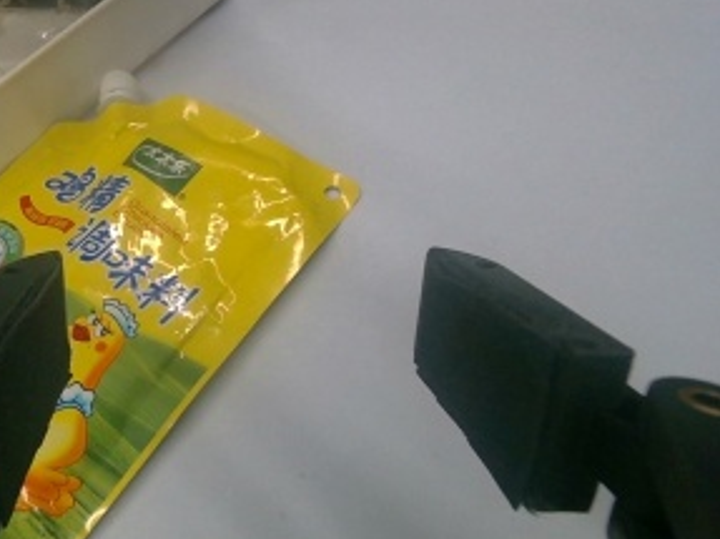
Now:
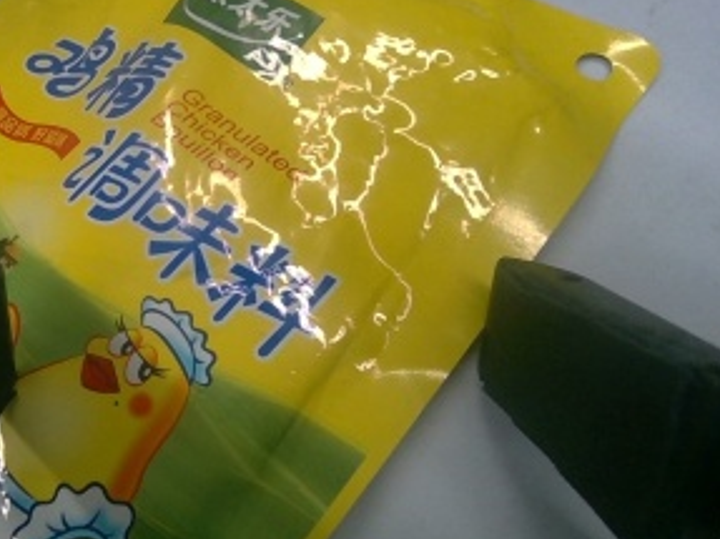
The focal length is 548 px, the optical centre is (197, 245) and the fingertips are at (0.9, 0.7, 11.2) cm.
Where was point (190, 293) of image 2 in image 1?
[128, 296]
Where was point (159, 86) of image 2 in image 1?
[117, 197]
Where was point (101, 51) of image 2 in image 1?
[87, 178]
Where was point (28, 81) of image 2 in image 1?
[46, 193]
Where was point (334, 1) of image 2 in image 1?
[208, 157]
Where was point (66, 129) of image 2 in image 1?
[67, 218]
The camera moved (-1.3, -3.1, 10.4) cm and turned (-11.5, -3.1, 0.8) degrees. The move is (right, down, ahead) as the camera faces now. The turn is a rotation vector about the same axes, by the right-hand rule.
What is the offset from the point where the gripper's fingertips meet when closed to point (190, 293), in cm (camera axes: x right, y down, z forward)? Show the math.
Match in image 1: (128, 296)
Lens distortion: small
Corrected for the turn = (128, 296) rotated by (11.5, 3.1, -0.8) degrees = (158, 186)
Parallax in y = 186 - 293 = -107 px
Pixels from centre = 186 - 245 = -59 px
Depth = (focal length * move down - pixels from centre * move ahead) / parallax = (548 * (-3.1) - (-59) * 10.4) / (-107) = (-1698.8 - (-613.6)) / (-107) = -1085.2 / (-107) = 10.1 cm
Right of the camera = (x - centre x) * depth / focal length = (190 - 197) * 10.1 / 548 = -0.1 cm
Down from the camera = (y - centre y) * depth / focal length = (293 - 245) * 10.1 / 548 = 0.9 cm
Offset = (right, down, depth) - fingertips = (-0.1, 0.9, 10.1) - (0.9, 0.7, 11.2) = (-1.0, 0.2, -1.1) cm
If I closed now, would that point be between the fingertips? yes
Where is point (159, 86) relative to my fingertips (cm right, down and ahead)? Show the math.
Match in image 1: (117, 197)
Lens distortion: small, but there's too little parallax to triangulate reliably
Depth by eye ~ 11.8 cm
Right of the camera = (x - centre x) * depth / focal length = (159 - 197) * 11.8 / 548 = -0.8 cm
Down from the camera = (y - centre y) * depth / focal length = (86 - 245) * 11.8 / 548 = -3.4 cm
Offset = (right, down, depth) - fingertips = (-0.8, -3.4, 11.8) - (0.9, 0.7, 11.2) = (-1.7, -4.1, 0.6) cm
If I closed now, would that point be between the fingertips? no
